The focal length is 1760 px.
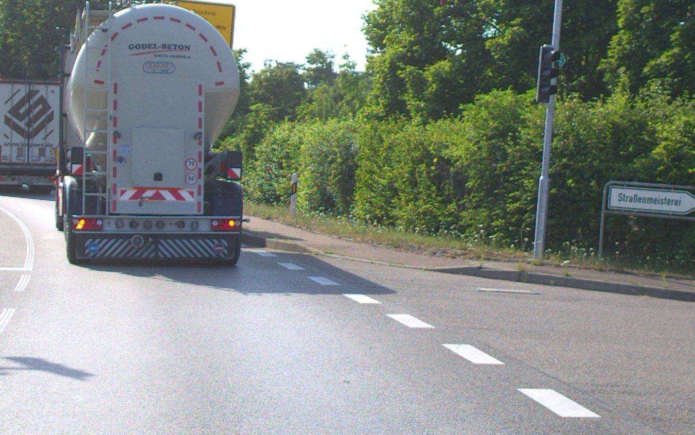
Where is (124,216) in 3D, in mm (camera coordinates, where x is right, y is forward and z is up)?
(-3130, 24700, 15)

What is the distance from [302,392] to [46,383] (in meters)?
1.79

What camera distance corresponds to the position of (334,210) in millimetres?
40182

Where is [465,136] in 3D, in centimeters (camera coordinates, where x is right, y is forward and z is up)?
(221, 3303, 150)

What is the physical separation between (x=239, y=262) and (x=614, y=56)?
12360 millimetres

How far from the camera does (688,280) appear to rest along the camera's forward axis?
25394mm

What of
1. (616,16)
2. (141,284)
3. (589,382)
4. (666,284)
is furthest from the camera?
(616,16)

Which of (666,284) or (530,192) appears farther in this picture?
(530,192)

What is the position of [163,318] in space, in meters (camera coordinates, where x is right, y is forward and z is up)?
(-1.79, 17.18, -0.98)

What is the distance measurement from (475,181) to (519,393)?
19569mm

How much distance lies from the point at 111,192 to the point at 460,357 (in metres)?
11.2

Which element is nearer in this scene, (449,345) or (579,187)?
(449,345)

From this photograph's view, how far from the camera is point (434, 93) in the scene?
1487 inches

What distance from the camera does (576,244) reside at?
28639 mm

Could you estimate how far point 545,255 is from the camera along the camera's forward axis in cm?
2794

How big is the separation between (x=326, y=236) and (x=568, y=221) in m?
5.42

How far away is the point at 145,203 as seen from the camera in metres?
24.7

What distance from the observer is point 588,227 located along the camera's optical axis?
2843cm

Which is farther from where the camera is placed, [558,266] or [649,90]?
[649,90]

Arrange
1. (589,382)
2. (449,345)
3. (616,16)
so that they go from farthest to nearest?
(616,16), (449,345), (589,382)

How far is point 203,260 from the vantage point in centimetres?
2645

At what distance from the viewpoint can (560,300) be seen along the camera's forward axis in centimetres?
2222

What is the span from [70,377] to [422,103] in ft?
91.8
